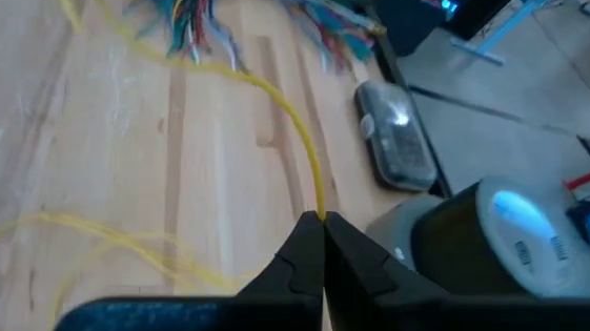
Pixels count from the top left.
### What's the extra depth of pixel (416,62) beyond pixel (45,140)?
Pixel (416,62) sits 2.05 m further back.

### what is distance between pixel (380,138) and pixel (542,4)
Around 3.01 m, point to point.

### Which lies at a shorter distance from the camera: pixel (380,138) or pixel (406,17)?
The closer one is pixel (380,138).

